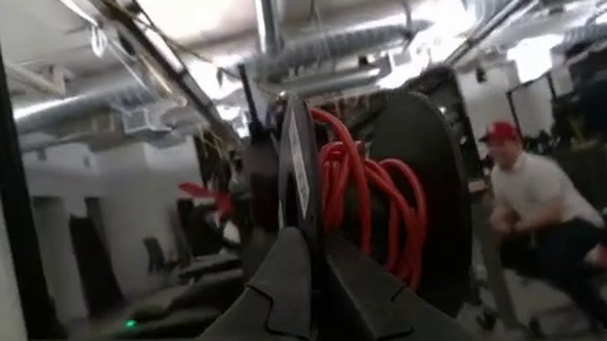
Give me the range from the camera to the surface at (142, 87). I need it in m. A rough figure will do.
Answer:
approximately 4.6 metres
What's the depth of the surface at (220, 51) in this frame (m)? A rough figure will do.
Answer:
approximately 4.4 metres
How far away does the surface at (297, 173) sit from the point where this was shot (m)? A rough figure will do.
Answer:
approximately 0.1 metres
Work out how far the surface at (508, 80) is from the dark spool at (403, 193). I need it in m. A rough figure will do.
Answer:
approximately 5.8 metres
